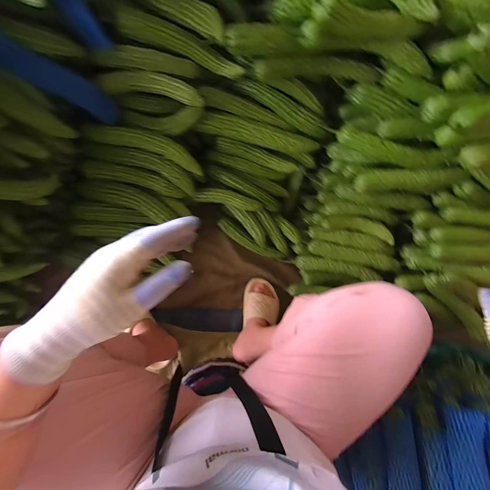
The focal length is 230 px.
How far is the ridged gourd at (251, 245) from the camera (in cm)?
71.2
